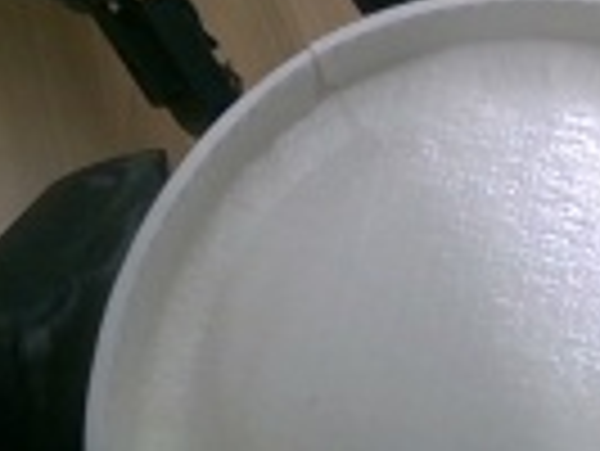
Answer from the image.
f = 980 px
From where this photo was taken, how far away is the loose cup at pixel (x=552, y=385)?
7.2cm from the camera.
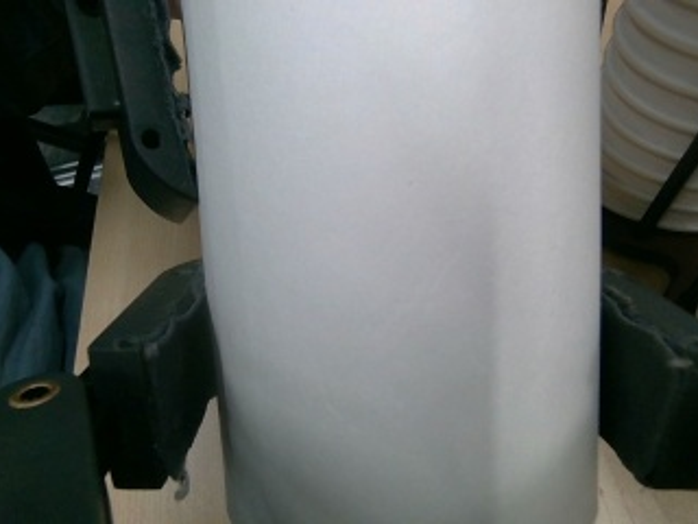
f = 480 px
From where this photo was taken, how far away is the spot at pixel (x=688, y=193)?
19.4cm from the camera.
